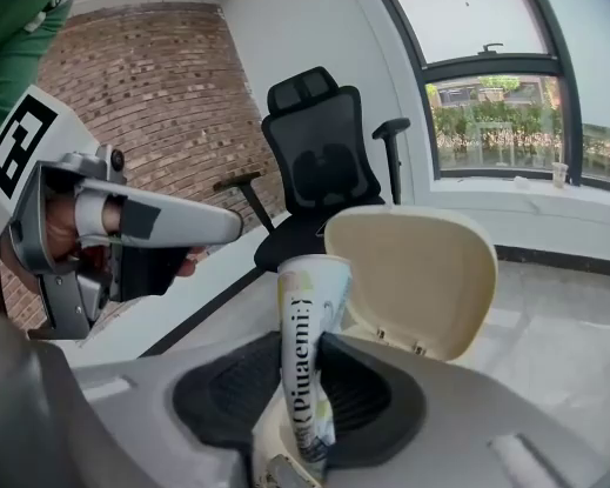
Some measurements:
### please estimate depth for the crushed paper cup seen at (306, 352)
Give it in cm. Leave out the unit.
9.2

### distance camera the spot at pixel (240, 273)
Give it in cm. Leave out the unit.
124.2

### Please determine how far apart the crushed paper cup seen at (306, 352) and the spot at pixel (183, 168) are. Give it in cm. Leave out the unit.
125.0

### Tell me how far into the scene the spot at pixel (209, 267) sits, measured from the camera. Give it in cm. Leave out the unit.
110.2

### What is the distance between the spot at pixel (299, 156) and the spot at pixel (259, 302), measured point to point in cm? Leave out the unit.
90.2

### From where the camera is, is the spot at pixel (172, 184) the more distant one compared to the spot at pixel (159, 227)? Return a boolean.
true

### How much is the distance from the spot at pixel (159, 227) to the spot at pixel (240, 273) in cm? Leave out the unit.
123.0

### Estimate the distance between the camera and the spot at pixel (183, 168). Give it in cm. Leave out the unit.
92.9

